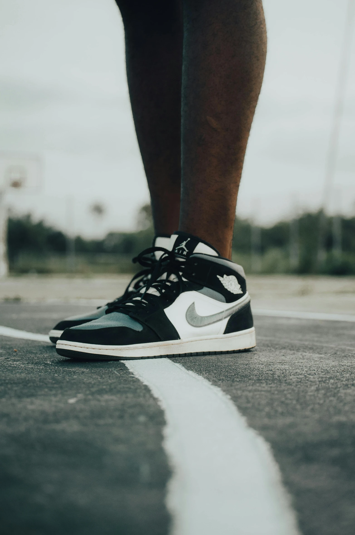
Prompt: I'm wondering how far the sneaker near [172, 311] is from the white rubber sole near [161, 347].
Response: 6 cm.

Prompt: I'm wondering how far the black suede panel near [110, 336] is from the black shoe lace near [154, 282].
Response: 16 cm.

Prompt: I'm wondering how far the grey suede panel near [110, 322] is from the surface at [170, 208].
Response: 39 cm.

